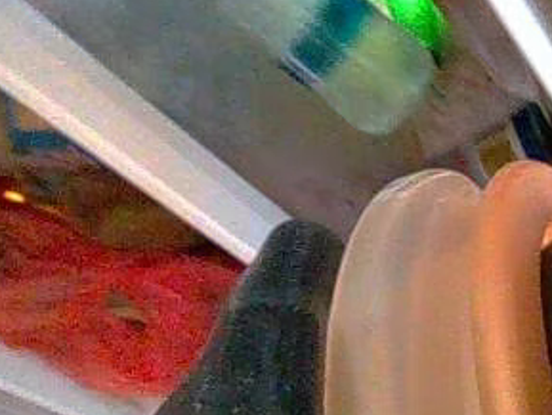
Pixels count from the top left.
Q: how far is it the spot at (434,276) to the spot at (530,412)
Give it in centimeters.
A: 2.1 cm
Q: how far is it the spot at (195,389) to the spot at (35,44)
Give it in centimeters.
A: 22.0 cm
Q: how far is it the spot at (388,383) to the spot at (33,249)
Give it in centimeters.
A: 34.7 cm
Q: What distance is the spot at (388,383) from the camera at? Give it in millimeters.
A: 71 mm
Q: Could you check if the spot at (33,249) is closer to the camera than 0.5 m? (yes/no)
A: yes
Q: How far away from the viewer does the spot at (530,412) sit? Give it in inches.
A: 2.6 in
